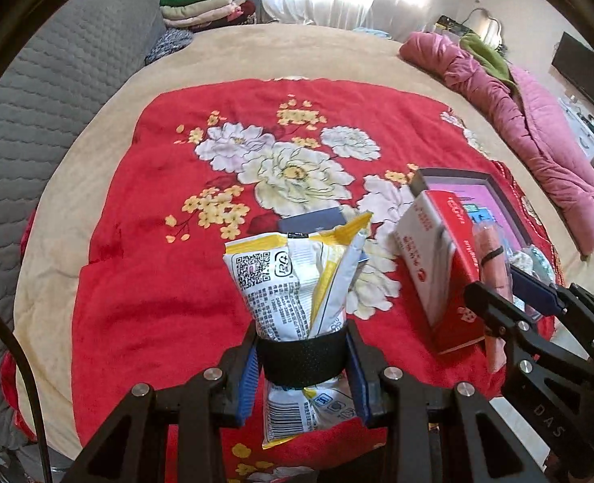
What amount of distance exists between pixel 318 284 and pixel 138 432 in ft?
0.258

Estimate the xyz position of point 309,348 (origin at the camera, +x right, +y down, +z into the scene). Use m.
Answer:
(0.004, 0.040, 0.086)

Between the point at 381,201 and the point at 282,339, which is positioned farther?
the point at 381,201

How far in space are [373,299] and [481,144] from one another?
0.590 metres

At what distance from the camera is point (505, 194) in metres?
0.367

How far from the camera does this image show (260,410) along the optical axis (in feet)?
0.635

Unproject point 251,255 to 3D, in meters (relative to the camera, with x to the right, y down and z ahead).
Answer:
(-0.018, 0.005, 0.096)

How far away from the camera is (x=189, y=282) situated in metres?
0.262

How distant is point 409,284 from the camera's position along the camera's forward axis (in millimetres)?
285

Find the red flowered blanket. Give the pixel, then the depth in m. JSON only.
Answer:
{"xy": [145, 262], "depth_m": 0.266}

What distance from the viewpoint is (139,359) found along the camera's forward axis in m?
0.209

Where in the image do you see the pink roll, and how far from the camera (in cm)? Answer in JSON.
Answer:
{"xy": [492, 271], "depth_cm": 11.2}

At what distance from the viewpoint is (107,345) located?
0.208 m

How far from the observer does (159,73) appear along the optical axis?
63.6 centimetres

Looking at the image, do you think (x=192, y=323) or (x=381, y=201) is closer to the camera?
(x=192, y=323)

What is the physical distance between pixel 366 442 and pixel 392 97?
2.356 feet

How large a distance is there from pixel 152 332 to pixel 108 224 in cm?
18.0

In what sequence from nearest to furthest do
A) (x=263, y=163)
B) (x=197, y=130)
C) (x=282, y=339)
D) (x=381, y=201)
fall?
1. (x=282, y=339)
2. (x=381, y=201)
3. (x=263, y=163)
4. (x=197, y=130)

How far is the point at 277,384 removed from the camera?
8.8 cm
